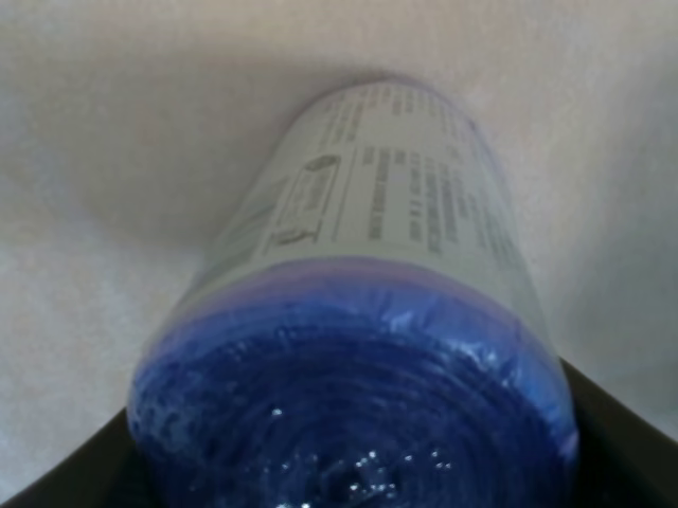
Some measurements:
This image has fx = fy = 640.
Pick the farther one: the spot at pixel x=591, y=131 or the spot at pixel x=450, y=323.

The spot at pixel x=591, y=131

What is the distance between the camera and the spot at pixel x=216, y=372? Round it.

Approximately 7 cm

Given the spot at pixel x=528, y=49 and the spot at pixel x=212, y=432, return the one closer to the camera.

The spot at pixel x=212, y=432

Is the spot at pixel x=91, y=347 less than 30 cm away from where the picture was taken?

Yes

Find the distance between the spot at pixel x=321, y=59 and the camera. Round it.

Approximately 17 cm

